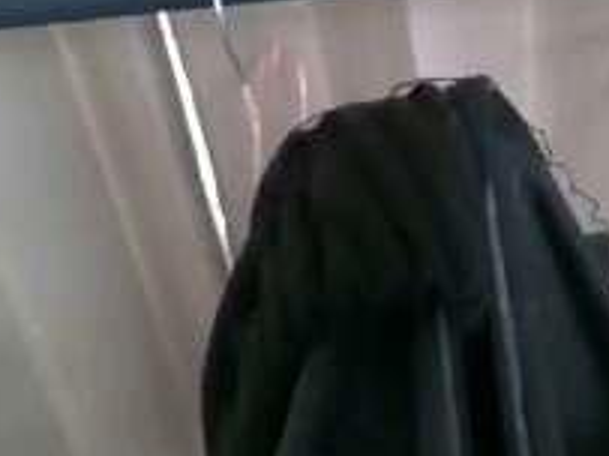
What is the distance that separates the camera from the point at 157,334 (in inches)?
40.07

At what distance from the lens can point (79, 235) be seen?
3.059 feet

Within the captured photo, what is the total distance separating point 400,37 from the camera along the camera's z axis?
0.750 m

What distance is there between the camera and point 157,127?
0.823m

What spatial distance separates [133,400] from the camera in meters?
1.068

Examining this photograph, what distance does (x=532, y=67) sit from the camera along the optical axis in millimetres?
782

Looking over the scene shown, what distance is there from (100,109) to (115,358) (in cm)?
30.4

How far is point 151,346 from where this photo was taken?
40.61 inches

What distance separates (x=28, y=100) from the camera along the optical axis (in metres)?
0.839

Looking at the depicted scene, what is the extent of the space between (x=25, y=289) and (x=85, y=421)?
7.30 inches

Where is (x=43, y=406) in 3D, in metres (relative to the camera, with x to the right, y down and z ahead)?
(-0.282, 0.196, 1.088)

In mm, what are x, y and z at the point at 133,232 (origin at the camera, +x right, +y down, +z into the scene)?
(-157, 5, 926)

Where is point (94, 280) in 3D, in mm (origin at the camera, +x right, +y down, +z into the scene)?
(-202, 52, 969)

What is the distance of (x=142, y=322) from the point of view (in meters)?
1.011
